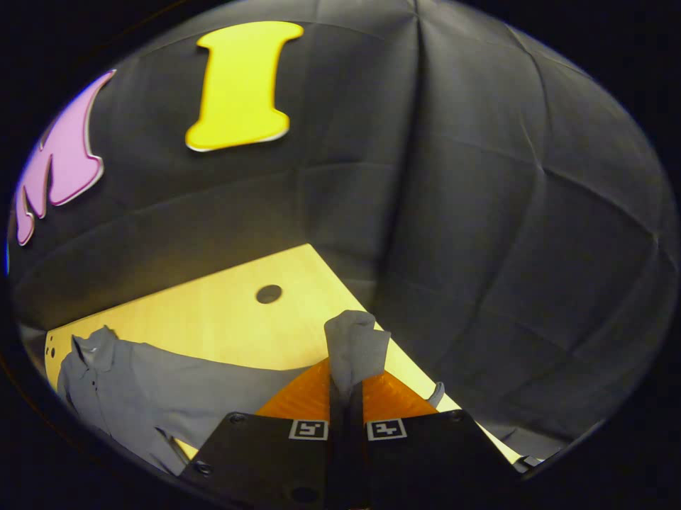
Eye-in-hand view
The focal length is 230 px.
**What distance separates the spot at pixel (248, 213) from the camera?**
Maybe 43.9 centimeters.

**Checking: how far is the spot at pixel (262, 215) from the spot at pixel (386, 149)?**
They're about 33.2 centimeters apart.

**Does the spot at pixel (379, 256) fall at a range of less than 30 centimeters from the camera? (Y/N)**
N

**Tell me the distance from the camera to the spot at pixel (262, 215).**
It's roughly 46.0 centimeters from the lens.

